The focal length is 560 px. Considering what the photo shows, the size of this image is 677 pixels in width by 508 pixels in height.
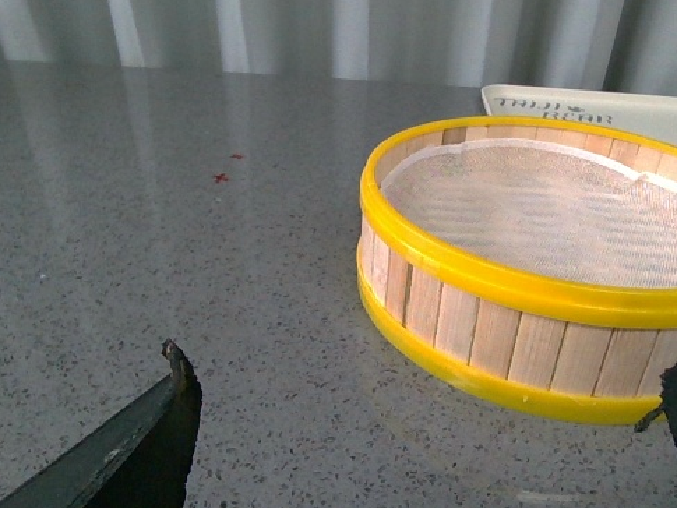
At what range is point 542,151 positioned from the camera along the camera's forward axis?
1.258 ft

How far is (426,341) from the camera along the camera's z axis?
0.25m

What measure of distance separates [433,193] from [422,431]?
171 millimetres

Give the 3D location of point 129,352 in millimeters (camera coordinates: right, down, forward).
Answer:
(-99, 47, 270)

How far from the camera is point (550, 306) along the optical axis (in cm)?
20.6

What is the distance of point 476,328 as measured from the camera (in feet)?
0.75

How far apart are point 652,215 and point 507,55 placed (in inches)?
16.80

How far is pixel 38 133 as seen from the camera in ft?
1.76

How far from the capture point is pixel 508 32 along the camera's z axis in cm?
68.3

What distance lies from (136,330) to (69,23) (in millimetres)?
628

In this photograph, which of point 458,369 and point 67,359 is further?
point 67,359

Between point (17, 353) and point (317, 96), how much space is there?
1.600 feet

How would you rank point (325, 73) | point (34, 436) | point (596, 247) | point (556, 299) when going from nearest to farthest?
point (556, 299) < point (34, 436) < point (596, 247) < point (325, 73)

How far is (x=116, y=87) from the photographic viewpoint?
0.69 m

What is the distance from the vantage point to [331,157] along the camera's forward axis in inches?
19.52

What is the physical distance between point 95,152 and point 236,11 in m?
0.30

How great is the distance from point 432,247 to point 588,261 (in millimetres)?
112

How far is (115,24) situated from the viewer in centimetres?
72.0

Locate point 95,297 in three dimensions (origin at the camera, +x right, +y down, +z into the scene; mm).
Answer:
(-130, 24, 308)

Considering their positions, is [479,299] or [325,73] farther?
[325,73]

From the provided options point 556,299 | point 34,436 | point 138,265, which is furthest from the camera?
point 138,265

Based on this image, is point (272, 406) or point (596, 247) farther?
point (596, 247)

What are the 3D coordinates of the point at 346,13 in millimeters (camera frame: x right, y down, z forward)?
(11, -293, 684)
